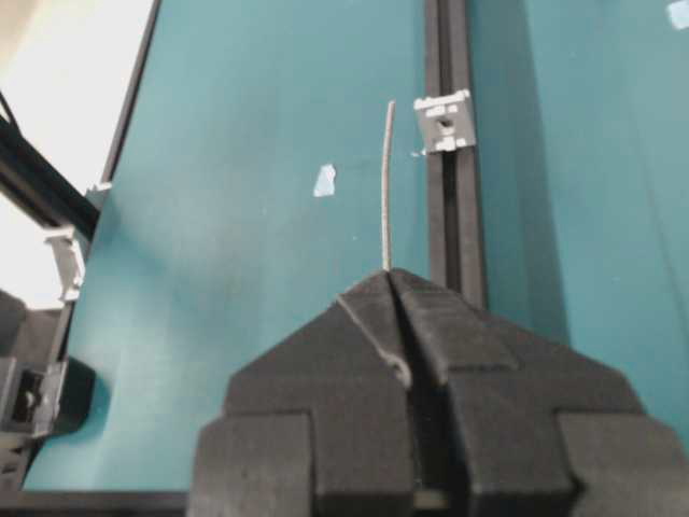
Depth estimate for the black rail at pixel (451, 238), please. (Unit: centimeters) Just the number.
26.5
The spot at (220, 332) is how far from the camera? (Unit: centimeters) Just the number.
31.9
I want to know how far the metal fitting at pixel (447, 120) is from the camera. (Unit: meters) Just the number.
0.271
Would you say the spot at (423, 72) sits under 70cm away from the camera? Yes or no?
yes
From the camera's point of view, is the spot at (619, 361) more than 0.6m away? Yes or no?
no
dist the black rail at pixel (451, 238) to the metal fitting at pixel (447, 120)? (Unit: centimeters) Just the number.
4.6
